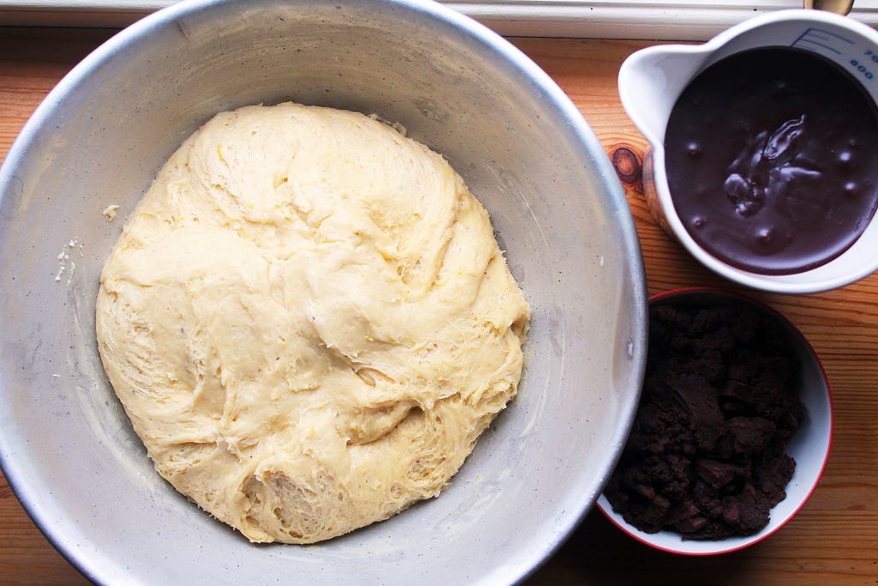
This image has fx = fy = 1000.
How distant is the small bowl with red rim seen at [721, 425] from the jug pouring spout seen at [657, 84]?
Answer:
~18 centimeters
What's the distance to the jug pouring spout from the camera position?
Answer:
~45 centimeters
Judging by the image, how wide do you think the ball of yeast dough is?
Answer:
~22 centimeters
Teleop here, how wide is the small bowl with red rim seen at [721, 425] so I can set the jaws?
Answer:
~14 centimeters
